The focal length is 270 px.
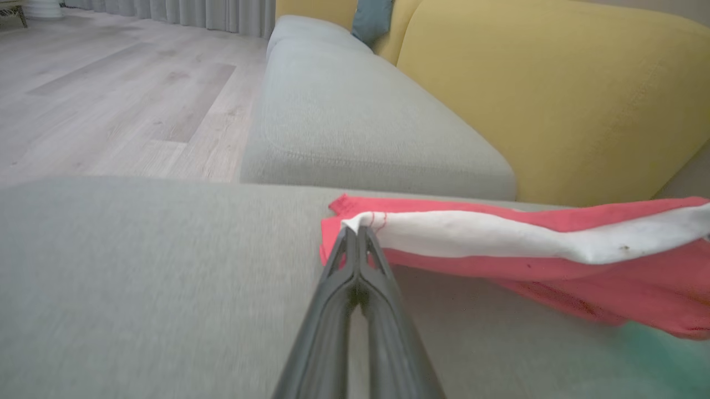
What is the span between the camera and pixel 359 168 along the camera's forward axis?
461 millimetres

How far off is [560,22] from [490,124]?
251mm

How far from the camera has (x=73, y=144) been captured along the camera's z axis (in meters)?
0.843

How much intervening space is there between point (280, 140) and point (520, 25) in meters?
0.678

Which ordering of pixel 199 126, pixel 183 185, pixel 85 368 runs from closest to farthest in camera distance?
pixel 85 368 → pixel 183 185 → pixel 199 126

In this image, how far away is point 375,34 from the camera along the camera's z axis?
151.8 cm

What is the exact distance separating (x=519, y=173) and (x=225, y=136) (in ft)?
3.449

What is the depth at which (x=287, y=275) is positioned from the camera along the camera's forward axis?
0.197 m

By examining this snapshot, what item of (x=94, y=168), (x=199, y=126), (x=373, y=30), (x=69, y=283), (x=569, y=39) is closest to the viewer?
(x=69, y=283)

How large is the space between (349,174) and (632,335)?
1.250 ft

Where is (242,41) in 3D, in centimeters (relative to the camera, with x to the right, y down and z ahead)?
(-113.0, -171.6, 266.8)

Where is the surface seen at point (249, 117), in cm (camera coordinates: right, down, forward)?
(-50.5, -45.2, 128.4)

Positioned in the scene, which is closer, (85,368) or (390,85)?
(85,368)

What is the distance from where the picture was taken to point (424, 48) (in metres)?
1.092

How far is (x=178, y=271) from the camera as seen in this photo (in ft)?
0.601

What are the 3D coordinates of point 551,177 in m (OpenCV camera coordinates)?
(0.412, -0.072, 0.558)

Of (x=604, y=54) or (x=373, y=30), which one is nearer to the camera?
(x=604, y=54)

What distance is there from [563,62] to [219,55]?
2.301 metres

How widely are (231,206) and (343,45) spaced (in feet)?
4.185

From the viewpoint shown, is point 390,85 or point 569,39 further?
point 390,85

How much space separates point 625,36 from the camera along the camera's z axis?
1.458ft

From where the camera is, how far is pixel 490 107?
719 millimetres

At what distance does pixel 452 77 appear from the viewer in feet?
2.922
